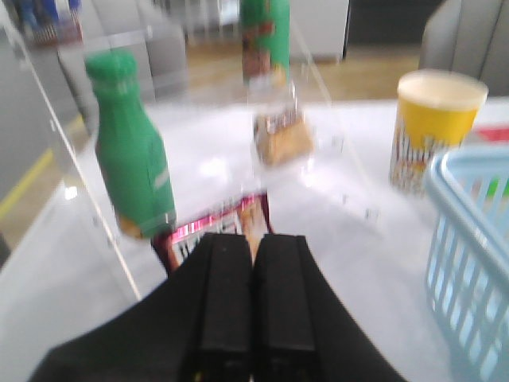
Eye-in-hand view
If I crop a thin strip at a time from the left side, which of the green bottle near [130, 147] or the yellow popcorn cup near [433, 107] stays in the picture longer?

the yellow popcorn cup

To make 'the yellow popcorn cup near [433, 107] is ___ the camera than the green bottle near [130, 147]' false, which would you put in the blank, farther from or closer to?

closer to

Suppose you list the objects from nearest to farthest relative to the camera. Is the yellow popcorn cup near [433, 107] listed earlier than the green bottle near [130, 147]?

no

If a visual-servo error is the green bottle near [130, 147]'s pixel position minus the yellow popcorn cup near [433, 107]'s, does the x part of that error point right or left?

left

